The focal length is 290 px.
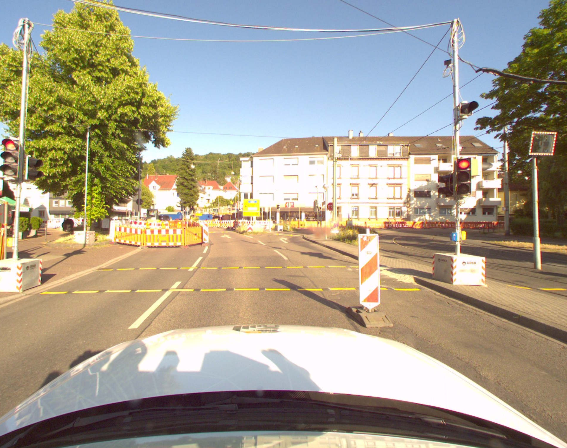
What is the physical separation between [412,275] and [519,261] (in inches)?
280

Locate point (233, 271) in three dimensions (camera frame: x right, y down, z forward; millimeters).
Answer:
(-1477, 1346, 8160)

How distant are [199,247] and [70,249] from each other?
19.9 ft

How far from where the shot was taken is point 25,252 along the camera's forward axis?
11.1 m

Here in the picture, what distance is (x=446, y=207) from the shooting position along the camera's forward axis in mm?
49632

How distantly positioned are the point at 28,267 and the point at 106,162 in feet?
37.9

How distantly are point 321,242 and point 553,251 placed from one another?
1055cm

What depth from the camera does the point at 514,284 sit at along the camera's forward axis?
7.69 meters

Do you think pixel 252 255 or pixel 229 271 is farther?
pixel 252 255

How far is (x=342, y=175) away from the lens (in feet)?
160

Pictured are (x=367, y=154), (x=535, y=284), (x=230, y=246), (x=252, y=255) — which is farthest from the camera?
(x=367, y=154)

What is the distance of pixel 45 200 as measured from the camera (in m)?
55.9

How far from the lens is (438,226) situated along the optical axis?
43.1 metres

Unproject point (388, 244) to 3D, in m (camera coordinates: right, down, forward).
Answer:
(6.39, 1.22, 18.70)

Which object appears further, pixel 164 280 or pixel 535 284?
pixel 535 284

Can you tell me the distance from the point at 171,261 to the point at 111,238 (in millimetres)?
8880

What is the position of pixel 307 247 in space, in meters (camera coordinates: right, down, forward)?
(1.14, 1.19, 14.85)

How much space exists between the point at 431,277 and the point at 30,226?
24959mm

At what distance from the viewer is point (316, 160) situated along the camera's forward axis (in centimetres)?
4876

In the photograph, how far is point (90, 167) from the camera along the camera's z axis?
1506 cm

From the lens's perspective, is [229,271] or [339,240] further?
[339,240]

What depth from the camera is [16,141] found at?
5596 mm

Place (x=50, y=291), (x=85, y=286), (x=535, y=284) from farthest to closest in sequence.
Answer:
(x=535, y=284) > (x=85, y=286) > (x=50, y=291)
